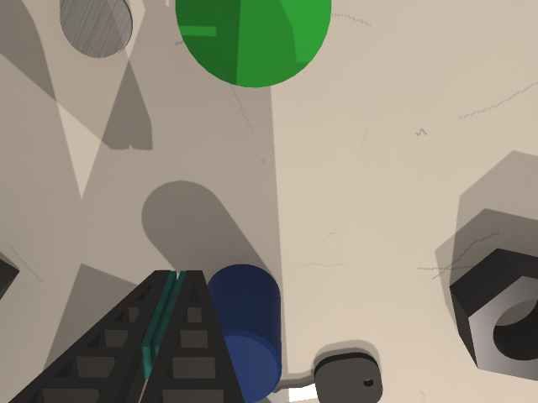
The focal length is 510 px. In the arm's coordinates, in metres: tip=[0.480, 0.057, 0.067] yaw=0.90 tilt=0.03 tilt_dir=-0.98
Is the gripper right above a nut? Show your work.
Nut: at (487, 304)
Where the gripper would land: (199, 225)
Error right in the image ≈ 0.098 m
Error up in the image ≈ -0.018 m
Image right, in the arm's axes = (cos(yaw), sin(yaw)) = (cos(0.90), sin(0.90)) = (0.622, 0.783)
Image up, in the arm's axes = (-sin(yaw), cos(yaw)) = (-0.783, 0.622)
Move = error right * image right + error up * image up = 0.098 * (0.622, 0.783) + (-0.018) * (-0.783, 0.622) = (0.075, 0.066) m
Goal = tip + move = (0.480, 0.057) + (0.075, 0.066) = (0.555, 0.123) m
Length of the move = sqrt(0.075^2 + 0.066^2) = 0.100 m
Lined up (within 0.02 m)? 0.100 >= 0.02, so no
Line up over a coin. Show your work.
Coin: at (97, 26)
Where the gripper would land: (199, 225)
Error right in the image ≈ -0.029 m
Error up in the image ≈ 0.067 m
Image right, in the arm's axes = (cos(yaw), sin(yaw)) = (cos(0.90), sin(0.90)) = (0.622, 0.783)
Image up, in the arm's axes = (-sin(yaw), cos(yaw)) = (-0.783, 0.622)
Move = error right * image right + error up * image up = -0.029 * (0.622, 0.783) + 0.067 * (-0.783, 0.622) = (-0.070, 0.019) m
Goal = tip + move = (0.480, 0.057) + (-0.070, 0.019) = (0.410, 0.076) m
Length of the move = sqrt((-0.070)^2 + 0.019^2) = 0.073 m
Already lined up (within 0.02 m)? 0.073 >= 0.02, so no
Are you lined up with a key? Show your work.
Key: at (336, 382)
Where the gripper would land: (199, 225)
Error right in the image ≈ 0.052 m
Error up in the image ≈ -0.067 m
Image right, in the arm's axes = (cos(yaw), sin(yaw)) = (cos(0.90), sin(0.90)) = (0.622, 0.783)
Image up, in the arm's axes = (-sin(yaw), cos(yaw)) = (-0.783, 0.622)
Move = error right * image right + error up * image up = 0.052 * (0.622, 0.783) + (-0.067) * (-0.783, 0.622) = (0.085, -0.001) m
Goal = tip + move = (0.480, 0.057) + (0.085, -0.001) = (0.565, 0.056) m
Length of the move = sqrt(0.085^2 + (-0.001)^2) = 0.085 m
Lined up (within 0.02 m)? 0.085 >= 0.02, so no
